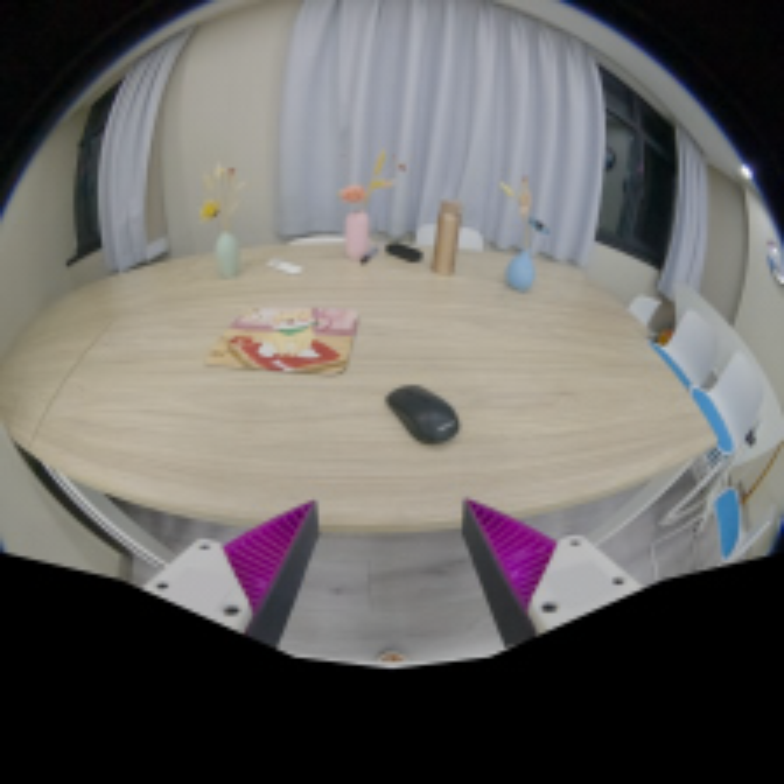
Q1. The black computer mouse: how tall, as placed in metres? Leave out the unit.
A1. 0.032

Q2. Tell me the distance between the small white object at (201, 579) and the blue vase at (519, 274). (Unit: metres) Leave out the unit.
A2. 0.880

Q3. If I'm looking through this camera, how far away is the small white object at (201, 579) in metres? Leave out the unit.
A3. 0.070

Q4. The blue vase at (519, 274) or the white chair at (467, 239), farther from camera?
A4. white chair

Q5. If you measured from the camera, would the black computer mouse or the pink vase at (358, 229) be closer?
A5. black computer mouse

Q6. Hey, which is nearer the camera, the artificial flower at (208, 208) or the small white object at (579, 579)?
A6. small white object

